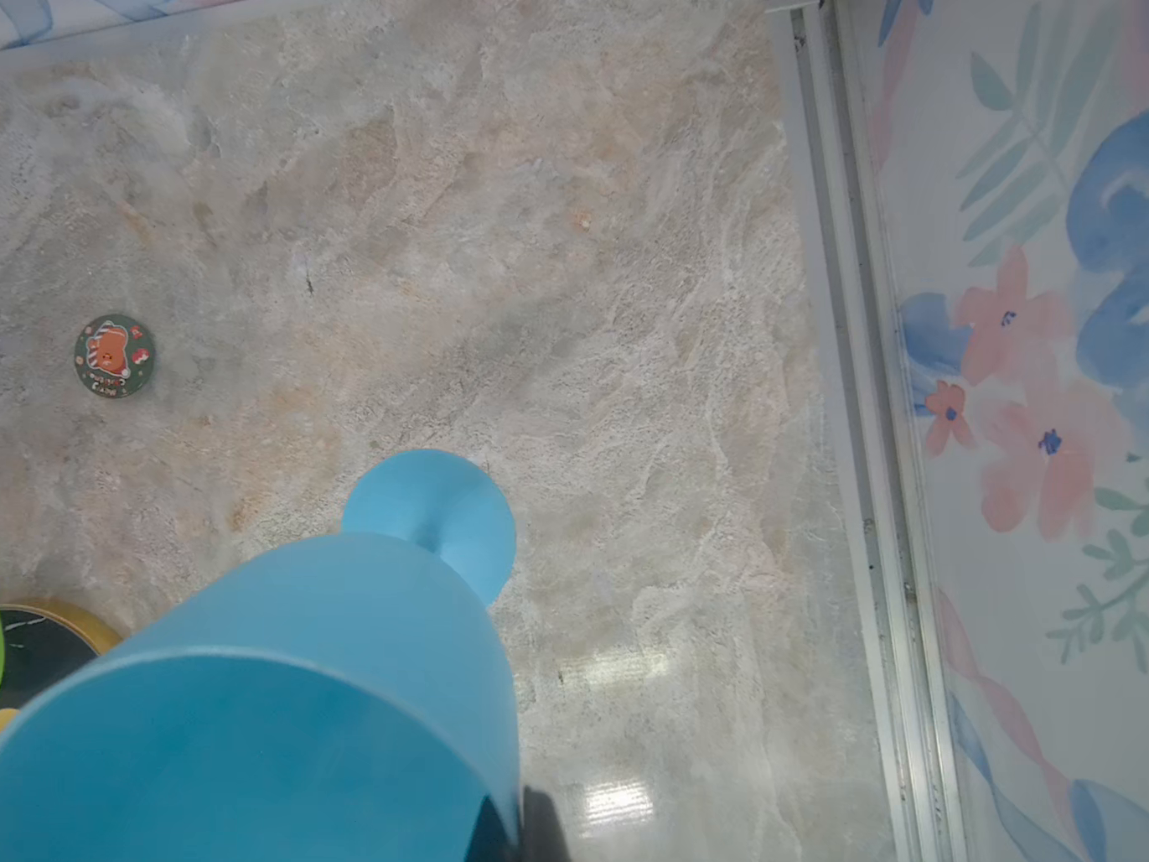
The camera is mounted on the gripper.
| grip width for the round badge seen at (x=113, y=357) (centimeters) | 5.1 |
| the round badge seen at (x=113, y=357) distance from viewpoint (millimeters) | 355 |
